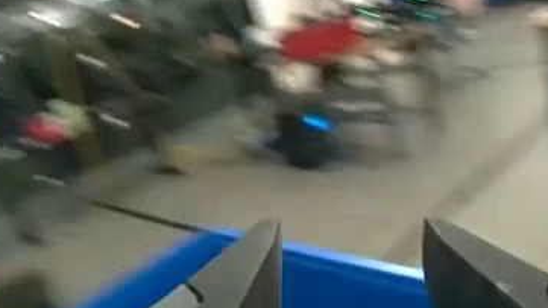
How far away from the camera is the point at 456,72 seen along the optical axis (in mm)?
5033

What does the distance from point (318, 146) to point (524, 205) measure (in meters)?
1.708

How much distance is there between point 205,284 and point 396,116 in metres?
3.808

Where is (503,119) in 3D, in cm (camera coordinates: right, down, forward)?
(170.3, -26.0, 354.8)

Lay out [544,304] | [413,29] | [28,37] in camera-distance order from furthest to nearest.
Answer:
[28,37] > [413,29] > [544,304]

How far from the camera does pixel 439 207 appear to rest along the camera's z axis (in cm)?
268.5

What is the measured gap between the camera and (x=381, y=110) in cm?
358.9

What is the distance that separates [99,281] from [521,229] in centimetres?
242.7

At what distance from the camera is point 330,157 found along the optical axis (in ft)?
12.738

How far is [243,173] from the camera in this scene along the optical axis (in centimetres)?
417.9

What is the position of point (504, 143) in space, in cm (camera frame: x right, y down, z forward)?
(153.0, -7.1, 316.8)

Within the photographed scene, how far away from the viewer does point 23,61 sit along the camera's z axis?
15.353 feet

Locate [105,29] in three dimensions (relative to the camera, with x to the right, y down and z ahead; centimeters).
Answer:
(-163.5, -122.0, 500.0)

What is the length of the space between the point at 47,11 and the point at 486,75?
4.197m

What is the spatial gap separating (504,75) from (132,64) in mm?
3651

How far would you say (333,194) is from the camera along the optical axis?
325.9cm

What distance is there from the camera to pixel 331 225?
2884 millimetres

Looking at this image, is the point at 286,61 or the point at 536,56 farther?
the point at 536,56

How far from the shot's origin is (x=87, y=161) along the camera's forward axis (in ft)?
16.509

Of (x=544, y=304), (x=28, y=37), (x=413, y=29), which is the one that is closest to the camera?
(x=544, y=304)

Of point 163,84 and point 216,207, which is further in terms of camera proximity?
point 163,84

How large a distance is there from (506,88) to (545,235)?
7.601 ft

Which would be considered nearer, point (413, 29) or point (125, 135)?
point (413, 29)
